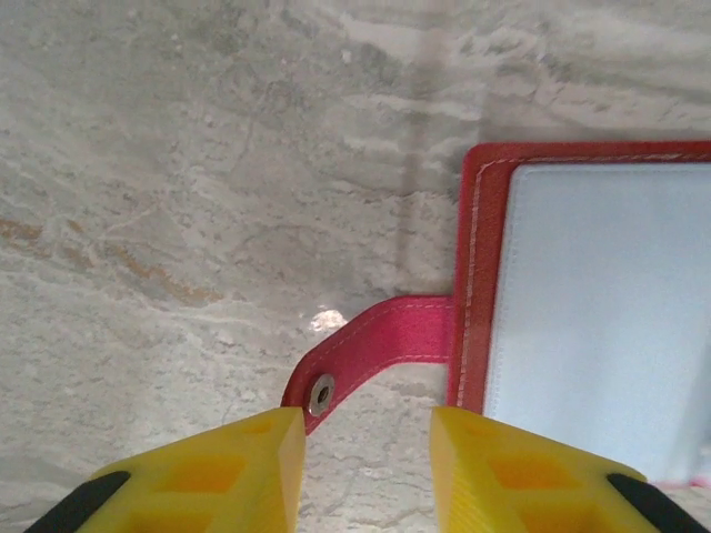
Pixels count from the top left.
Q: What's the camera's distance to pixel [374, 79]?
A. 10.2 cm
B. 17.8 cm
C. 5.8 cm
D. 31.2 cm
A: A.
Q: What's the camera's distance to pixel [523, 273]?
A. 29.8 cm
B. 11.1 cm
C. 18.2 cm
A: B.
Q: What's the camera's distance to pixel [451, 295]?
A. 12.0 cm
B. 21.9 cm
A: A.
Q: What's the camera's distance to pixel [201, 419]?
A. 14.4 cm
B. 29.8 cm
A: A.
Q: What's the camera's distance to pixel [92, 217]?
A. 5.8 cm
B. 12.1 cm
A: B.
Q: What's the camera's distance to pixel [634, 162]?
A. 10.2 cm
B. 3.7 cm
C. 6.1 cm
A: A.
